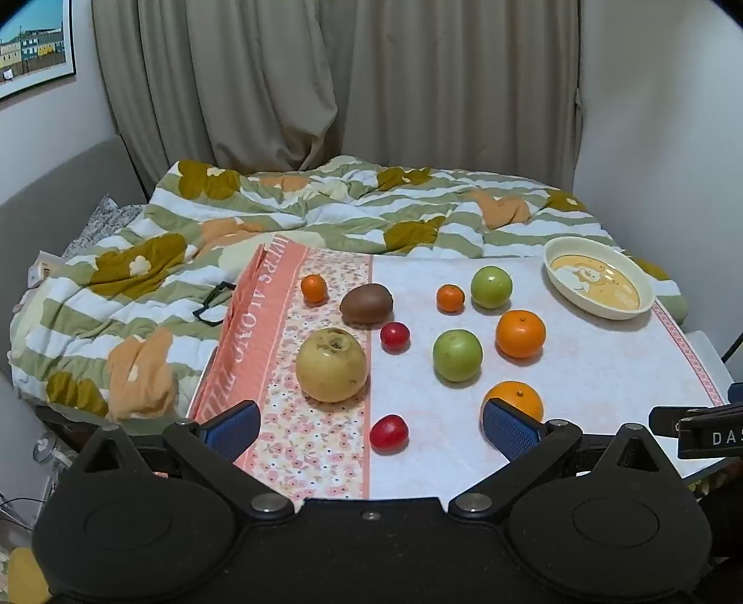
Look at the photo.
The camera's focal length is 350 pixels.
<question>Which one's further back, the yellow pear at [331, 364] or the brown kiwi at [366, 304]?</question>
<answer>The brown kiwi</answer>
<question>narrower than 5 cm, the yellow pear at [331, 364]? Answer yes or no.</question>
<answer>No</answer>
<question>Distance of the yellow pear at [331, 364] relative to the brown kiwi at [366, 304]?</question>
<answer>4.5 in</answer>
